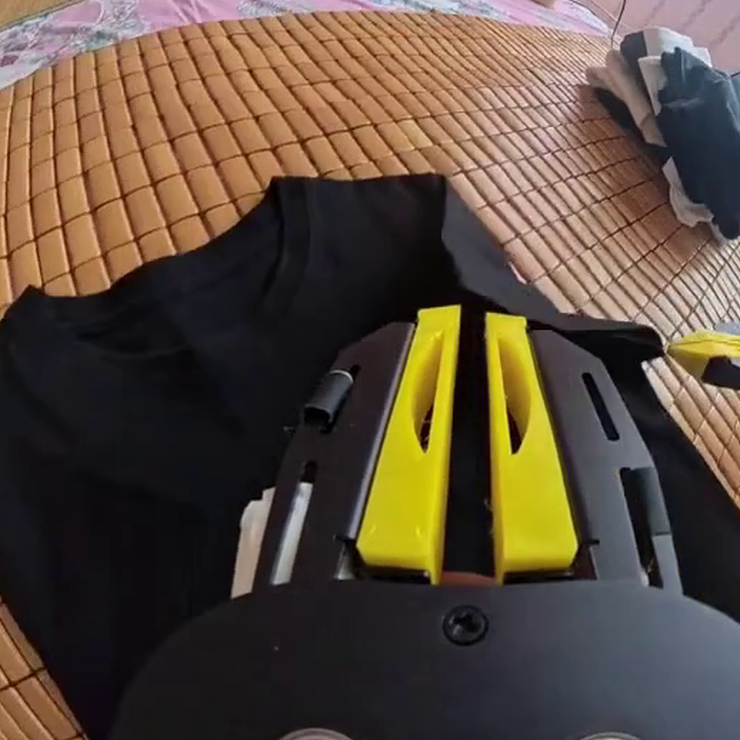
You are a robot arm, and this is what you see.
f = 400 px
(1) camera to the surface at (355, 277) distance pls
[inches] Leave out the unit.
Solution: 11
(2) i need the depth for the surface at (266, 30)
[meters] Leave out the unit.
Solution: 0.36
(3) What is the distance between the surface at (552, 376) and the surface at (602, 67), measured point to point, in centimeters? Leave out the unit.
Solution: 67
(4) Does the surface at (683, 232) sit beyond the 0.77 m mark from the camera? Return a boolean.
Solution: False
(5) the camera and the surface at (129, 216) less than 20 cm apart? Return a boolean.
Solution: False
